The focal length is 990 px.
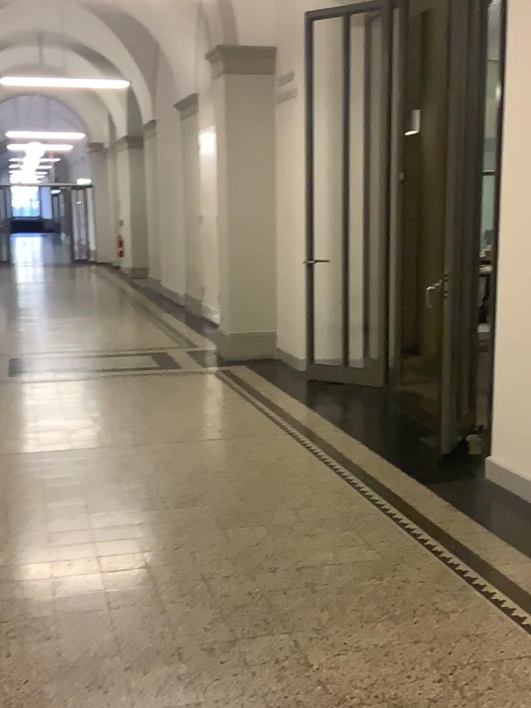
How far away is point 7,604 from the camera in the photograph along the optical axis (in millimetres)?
3777

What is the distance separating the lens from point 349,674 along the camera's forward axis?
319cm

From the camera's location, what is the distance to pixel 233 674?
321 centimetres

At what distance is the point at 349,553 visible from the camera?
4.27m

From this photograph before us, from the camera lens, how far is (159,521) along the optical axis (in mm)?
4698

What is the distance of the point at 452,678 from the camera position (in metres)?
3.14

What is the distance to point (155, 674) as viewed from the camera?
10.5 ft
